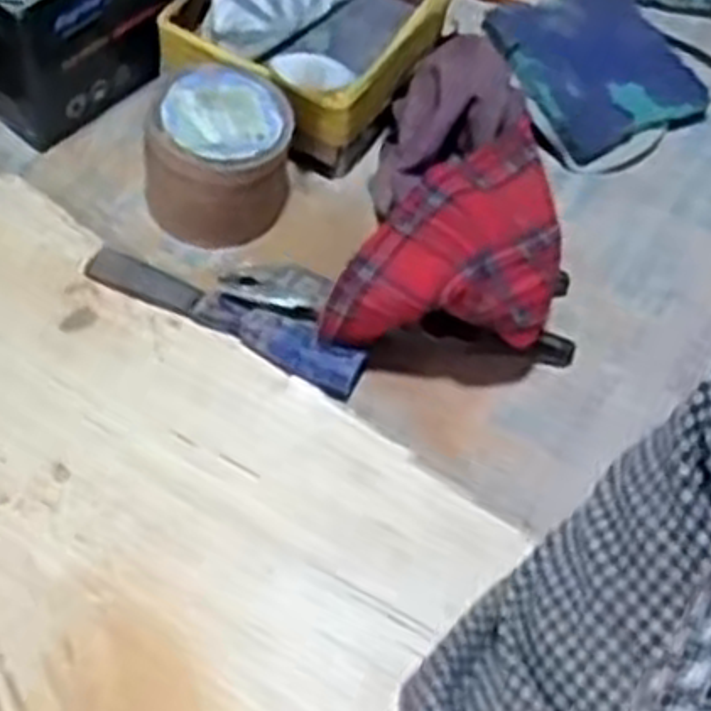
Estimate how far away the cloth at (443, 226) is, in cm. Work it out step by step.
Endpoints: (330, 290), (559, 288)
Actual size ≈ 12.4 cm
Size in the image = √((559 - 330)² + (290 - 288)²) = 229 px
Focal length ≈ 1190 px
Distance from the camera = focal length · actual size / size in the image = 1190 · 12.4 / 229 = 64.4 cm
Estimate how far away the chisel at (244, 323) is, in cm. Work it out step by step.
Endpoints: (100, 247), (362, 374)
Actual size ≈ 16.3 cm
Size in the image = √((362 - 100)² + (374 - 247)²) = 291 px
Distance from the camera = focal length · actual size / size in the image = 1190 · 16.3 / 291 = 66.7 cm
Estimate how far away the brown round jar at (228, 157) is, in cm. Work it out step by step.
Endpoints: (218, 65), (218, 251)
Actual size ≈ 10.7 cm
Size in the image = 251 - 65 = 186 px
Distance from the camera = focal length · actual size / size in the image = 1190 · 10.7 / 186 = 68.5 cm
